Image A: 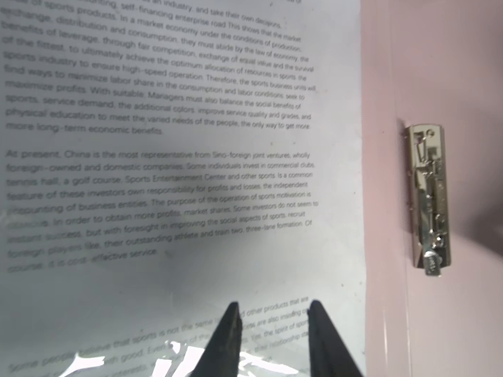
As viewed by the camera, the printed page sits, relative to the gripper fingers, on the left.
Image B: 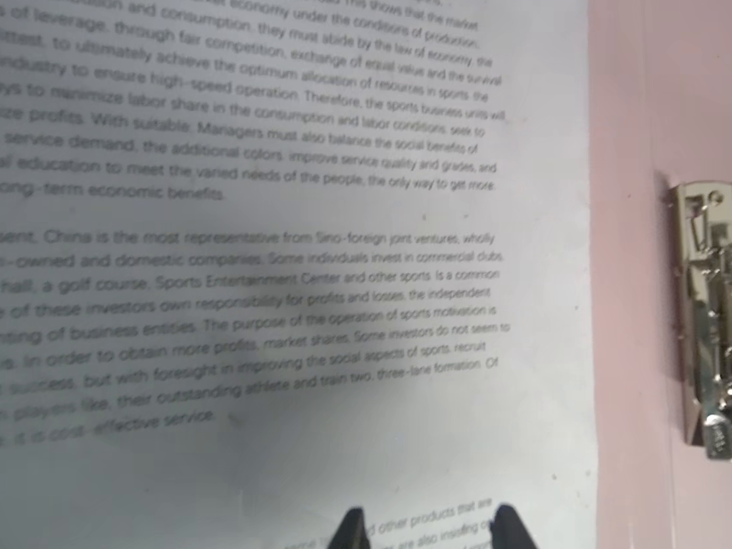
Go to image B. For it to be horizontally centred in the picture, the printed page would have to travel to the right.
